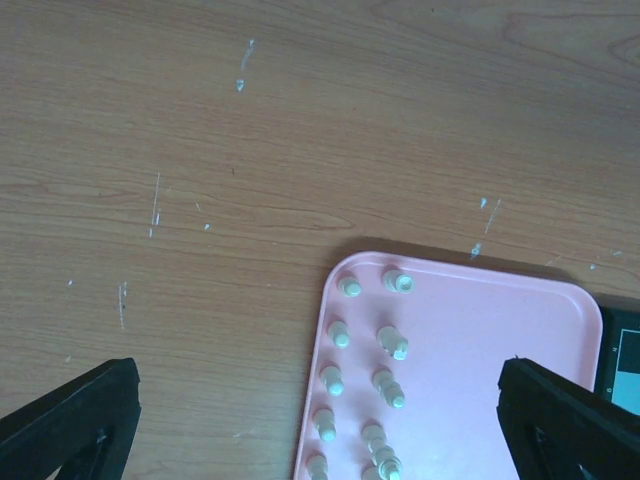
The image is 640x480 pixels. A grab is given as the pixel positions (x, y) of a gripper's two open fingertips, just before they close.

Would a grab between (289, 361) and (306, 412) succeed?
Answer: No

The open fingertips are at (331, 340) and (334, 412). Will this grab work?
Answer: No

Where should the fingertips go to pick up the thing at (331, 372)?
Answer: [[327, 356], [333, 398]]

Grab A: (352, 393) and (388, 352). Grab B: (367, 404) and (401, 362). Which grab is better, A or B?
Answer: B

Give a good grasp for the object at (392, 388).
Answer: [[355, 374], [416, 392]]

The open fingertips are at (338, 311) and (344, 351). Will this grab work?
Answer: Yes

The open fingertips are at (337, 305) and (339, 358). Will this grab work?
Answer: Yes

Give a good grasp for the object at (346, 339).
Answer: [[337, 353], [339, 310]]

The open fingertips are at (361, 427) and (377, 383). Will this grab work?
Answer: No

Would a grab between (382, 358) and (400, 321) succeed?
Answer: Yes

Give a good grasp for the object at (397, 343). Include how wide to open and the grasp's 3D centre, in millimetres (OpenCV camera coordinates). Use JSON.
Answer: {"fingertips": [[366, 330], [409, 344]], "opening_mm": 34, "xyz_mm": [53, 70, 288]}

